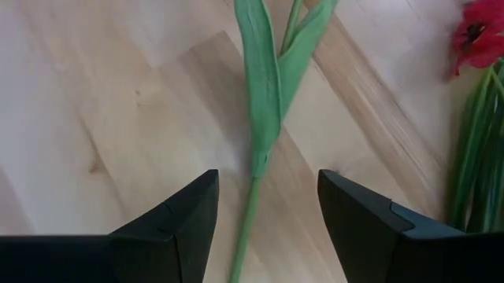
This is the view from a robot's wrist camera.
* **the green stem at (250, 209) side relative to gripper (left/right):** Left
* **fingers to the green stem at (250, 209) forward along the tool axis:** 0.8 cm
